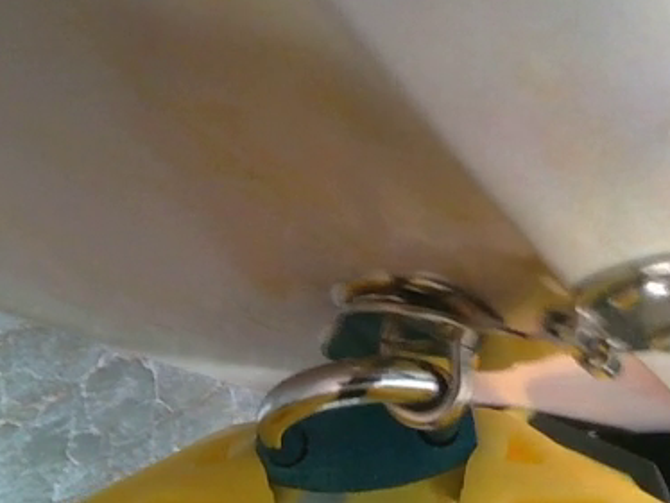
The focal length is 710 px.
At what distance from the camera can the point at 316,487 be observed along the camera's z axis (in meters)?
0.077

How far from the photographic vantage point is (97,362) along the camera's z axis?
0.189 m

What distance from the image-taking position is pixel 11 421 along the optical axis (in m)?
0.175

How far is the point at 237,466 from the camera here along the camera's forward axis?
0.264 ft

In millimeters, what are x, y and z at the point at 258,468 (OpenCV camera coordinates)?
(-8, 24, 80)

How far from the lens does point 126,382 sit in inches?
7.78

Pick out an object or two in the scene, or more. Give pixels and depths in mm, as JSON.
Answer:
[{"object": "tiny teal-blue padlock", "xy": [368, 441], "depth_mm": 79}]

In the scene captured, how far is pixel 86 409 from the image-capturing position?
19.0cm

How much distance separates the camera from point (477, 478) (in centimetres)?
7.7

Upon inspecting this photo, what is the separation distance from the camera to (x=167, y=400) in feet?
0.692
